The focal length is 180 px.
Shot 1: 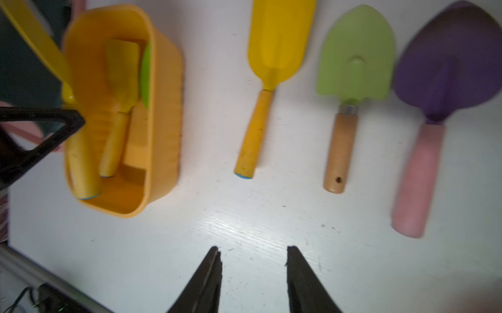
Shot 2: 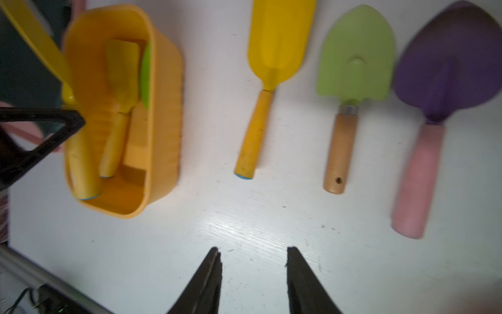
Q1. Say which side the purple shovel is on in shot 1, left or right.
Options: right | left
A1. right

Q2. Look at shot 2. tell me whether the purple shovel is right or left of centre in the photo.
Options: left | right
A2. right

